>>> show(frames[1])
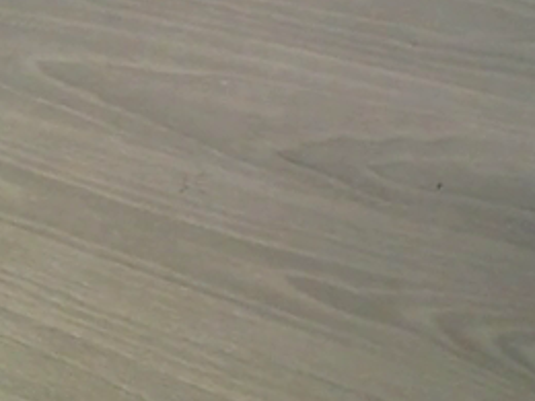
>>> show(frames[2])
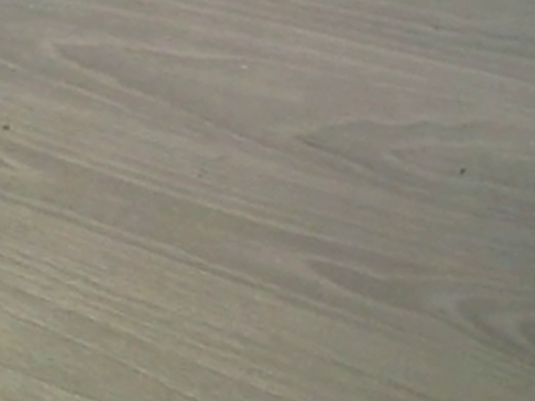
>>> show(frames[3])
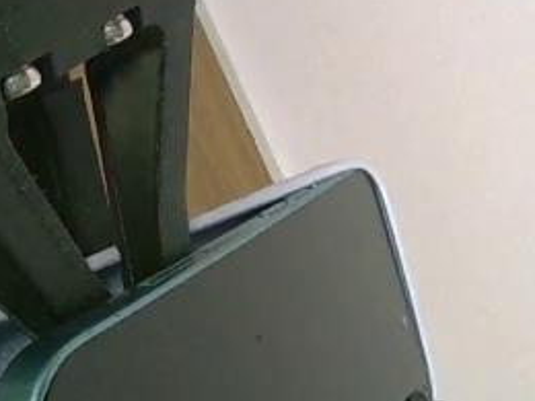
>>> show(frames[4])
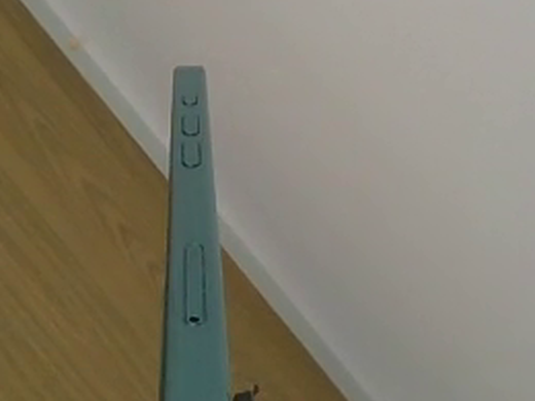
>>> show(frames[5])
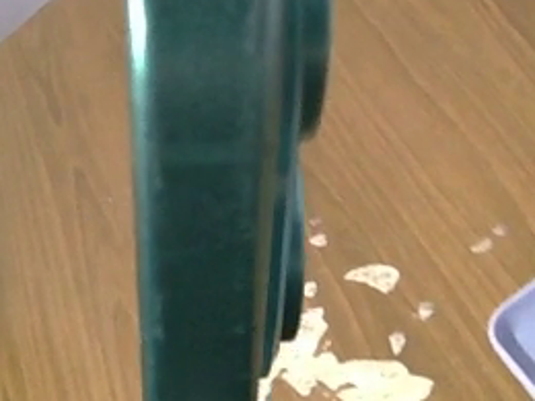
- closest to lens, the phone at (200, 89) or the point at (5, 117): phone at (200, 89)
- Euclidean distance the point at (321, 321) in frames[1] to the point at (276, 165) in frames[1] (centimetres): 7.6
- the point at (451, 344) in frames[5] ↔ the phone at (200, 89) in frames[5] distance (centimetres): 33.7
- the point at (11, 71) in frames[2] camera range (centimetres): 39.3
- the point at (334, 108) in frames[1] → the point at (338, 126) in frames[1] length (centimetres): 1.1
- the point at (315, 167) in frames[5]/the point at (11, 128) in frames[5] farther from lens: point at (11, 128) in frames[5]
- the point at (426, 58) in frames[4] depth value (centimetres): 45.7
